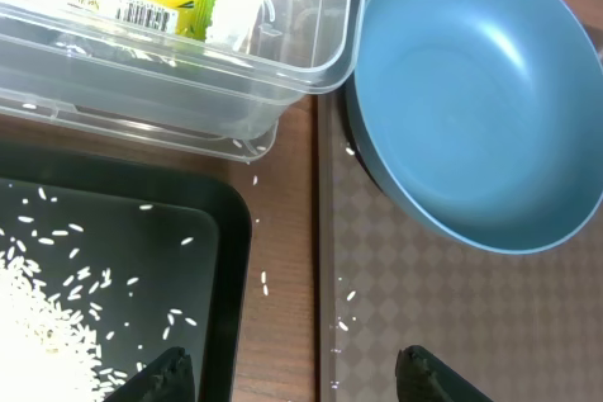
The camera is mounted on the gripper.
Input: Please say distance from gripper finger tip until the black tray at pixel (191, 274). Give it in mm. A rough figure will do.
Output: Approximately 146 mm
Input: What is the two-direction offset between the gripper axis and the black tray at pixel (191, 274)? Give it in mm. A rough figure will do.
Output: Left 55 mm, down 55 mm
